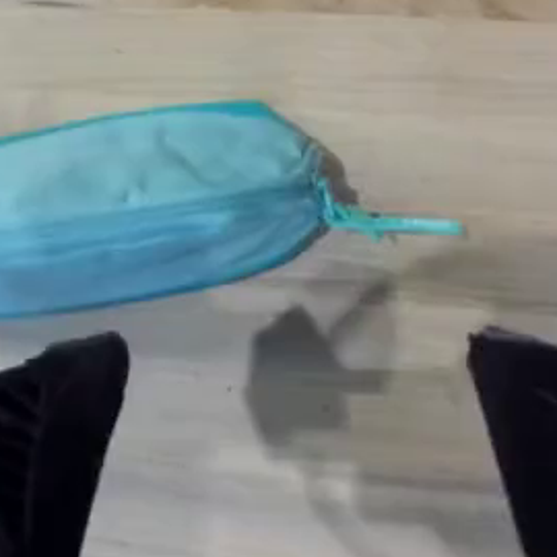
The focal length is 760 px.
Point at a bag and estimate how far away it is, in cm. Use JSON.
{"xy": [145, 205], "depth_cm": 29.1}
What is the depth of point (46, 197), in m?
0.303
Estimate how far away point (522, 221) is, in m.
0.354
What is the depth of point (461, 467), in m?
0.359
